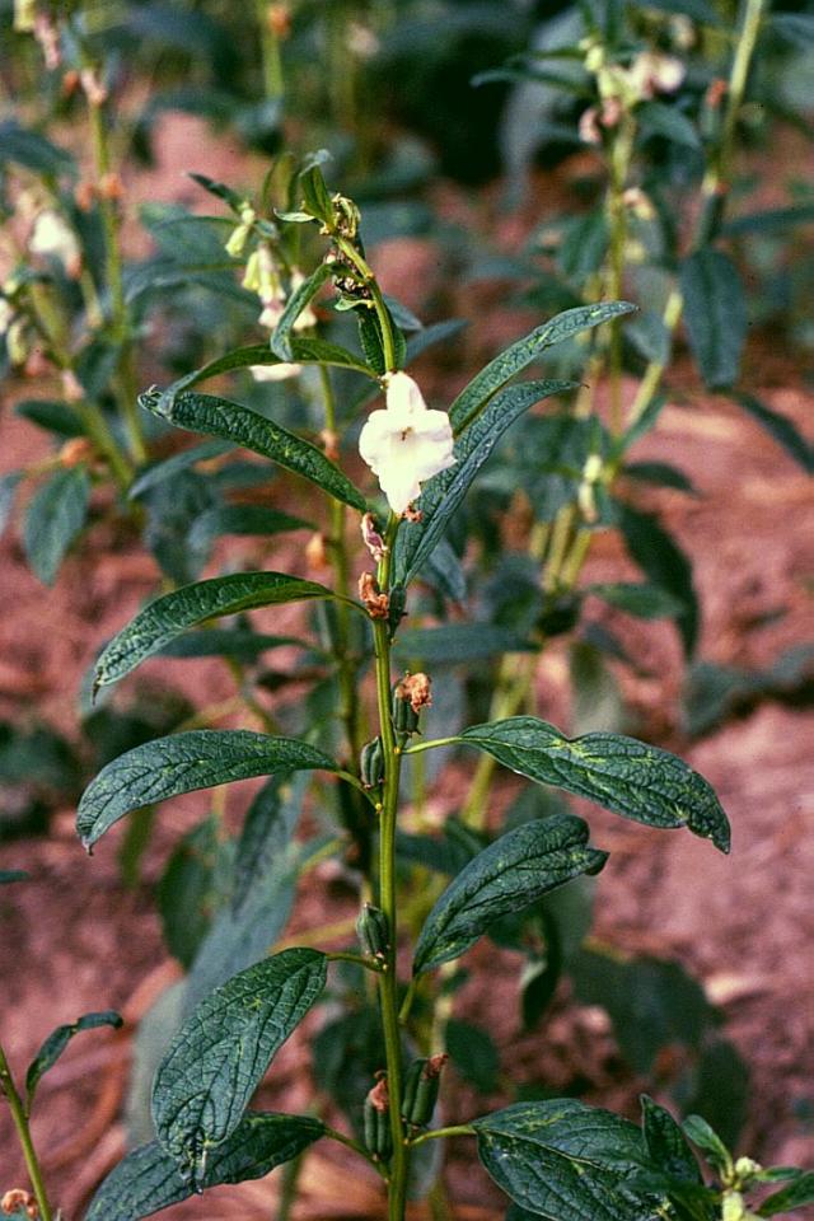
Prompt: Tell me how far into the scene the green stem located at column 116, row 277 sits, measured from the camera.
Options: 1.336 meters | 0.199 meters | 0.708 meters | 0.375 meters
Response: 0.708 meters

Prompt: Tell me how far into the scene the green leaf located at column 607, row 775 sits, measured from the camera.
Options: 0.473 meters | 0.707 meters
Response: 0.473 meters

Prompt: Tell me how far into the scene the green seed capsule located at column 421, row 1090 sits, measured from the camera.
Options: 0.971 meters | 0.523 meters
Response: 0.523 meters

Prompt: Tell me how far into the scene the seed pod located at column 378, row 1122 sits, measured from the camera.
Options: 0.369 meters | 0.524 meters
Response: 0.524 meters

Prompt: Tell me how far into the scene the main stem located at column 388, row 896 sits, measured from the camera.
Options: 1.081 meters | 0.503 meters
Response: 0.503 meters

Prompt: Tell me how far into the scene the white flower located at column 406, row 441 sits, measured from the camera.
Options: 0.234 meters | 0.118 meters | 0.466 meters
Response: 0.466 meters

